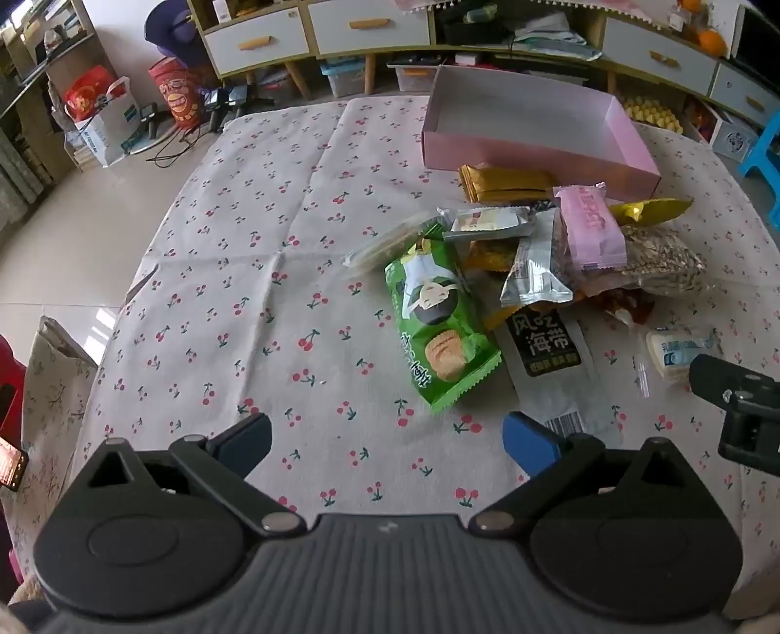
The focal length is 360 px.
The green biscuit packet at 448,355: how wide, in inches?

Approx. 1.8 inches

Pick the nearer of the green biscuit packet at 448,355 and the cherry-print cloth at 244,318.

The green biscuit packet

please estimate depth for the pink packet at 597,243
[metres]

Approx. 0.201 metres

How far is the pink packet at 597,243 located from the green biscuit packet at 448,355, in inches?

Approx. 4.9 inches

